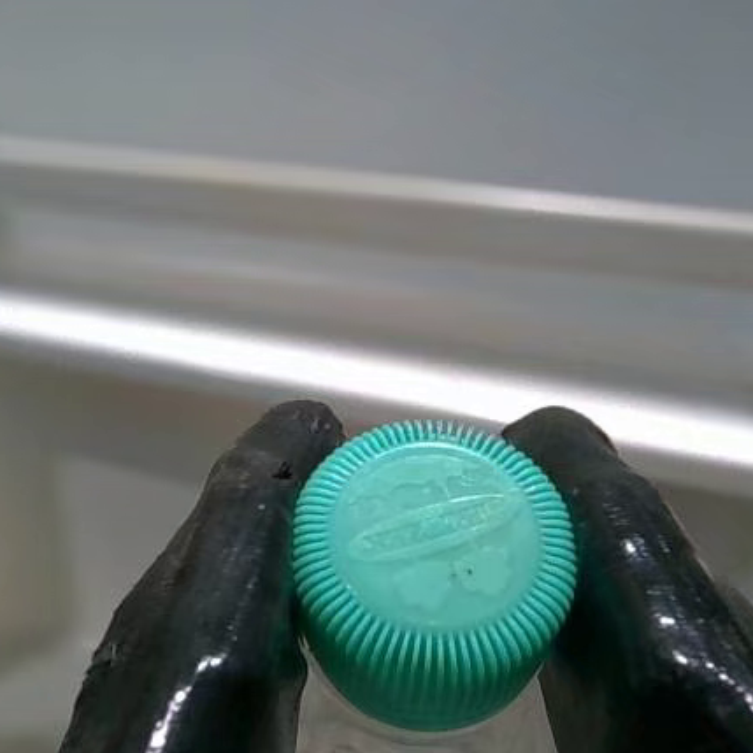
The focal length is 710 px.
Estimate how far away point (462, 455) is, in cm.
7.7
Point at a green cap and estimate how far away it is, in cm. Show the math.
Location: (436, 537)
Edge pixels: (434, 422), (434, 729)
Apparent size = 729 - 422 = 307 px
True size ≈ 3.2 cm
Distance = focal length · true size / apparent size = 710 · 3.2 / 307 = 7.4 cm
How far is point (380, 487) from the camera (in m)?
0.07
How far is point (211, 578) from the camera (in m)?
0.06
